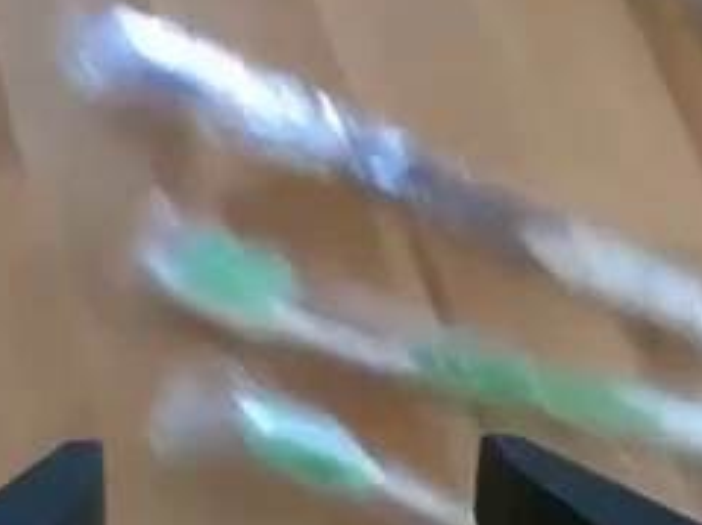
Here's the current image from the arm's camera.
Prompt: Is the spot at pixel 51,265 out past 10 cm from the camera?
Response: yep

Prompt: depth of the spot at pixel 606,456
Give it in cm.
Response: 23.3 cm

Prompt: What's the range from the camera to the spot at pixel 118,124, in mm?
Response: 235 mm

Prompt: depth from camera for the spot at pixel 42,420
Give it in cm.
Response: 20.4 cm

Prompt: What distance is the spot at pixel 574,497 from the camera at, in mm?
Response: 89 mm

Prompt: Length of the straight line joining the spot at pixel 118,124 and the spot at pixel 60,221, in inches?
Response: 1.2 in

